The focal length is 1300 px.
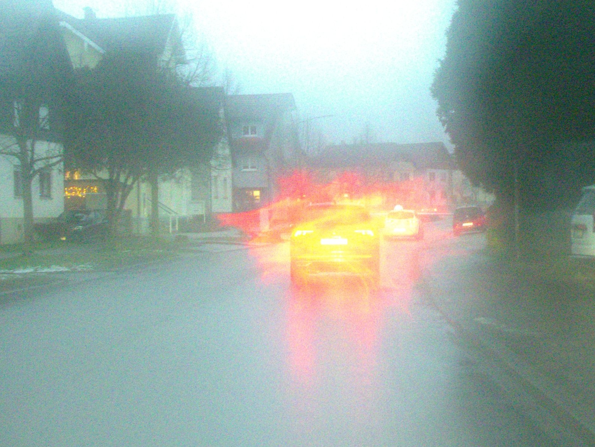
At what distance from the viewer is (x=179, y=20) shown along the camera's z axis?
52.8 meters

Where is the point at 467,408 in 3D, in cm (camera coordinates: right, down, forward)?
(124, 134, 953)

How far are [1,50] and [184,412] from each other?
29263 mm

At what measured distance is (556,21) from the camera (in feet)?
70.2

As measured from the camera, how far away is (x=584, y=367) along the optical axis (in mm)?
10900

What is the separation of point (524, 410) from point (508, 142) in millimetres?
15475

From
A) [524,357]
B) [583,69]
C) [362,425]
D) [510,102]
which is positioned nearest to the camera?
[362,425]

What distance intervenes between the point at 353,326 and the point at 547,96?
242 inches

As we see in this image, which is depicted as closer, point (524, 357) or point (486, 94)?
point (524, 357)

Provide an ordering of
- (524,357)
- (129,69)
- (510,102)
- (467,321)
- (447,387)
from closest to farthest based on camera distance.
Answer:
(447,387), (524,357), (467,321), (510,102), (129,69)

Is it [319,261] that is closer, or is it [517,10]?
[517,10]

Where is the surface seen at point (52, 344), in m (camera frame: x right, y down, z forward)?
(-2.68, 1.32, 14.27)

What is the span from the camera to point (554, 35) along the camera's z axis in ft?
70.2

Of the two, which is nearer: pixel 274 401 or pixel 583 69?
pixel 274 401

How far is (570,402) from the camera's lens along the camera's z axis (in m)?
9.20

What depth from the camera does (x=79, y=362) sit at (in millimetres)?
12782

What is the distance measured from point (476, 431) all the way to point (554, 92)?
538 inches

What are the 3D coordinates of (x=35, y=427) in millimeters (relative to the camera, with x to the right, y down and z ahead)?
(-1779, 1375, 8865)

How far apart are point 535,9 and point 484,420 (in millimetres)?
13728

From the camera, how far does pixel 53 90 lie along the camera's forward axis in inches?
1428

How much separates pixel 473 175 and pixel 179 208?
37518mm

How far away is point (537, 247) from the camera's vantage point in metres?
30.8

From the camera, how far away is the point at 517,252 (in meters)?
35.3
